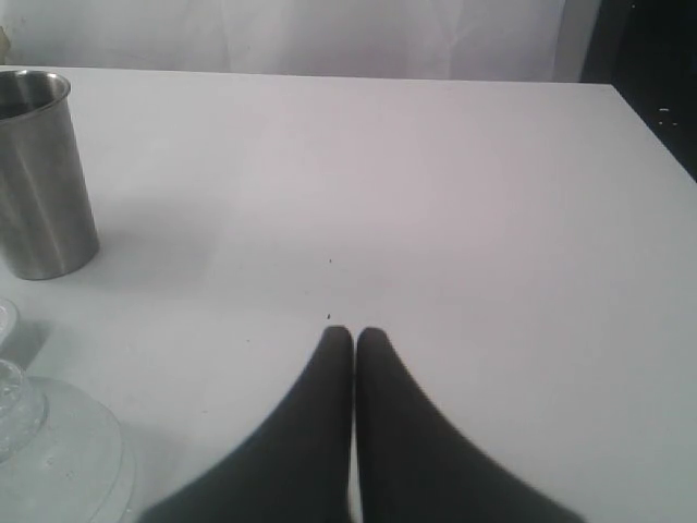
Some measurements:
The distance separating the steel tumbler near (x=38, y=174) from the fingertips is 29.0 cm.
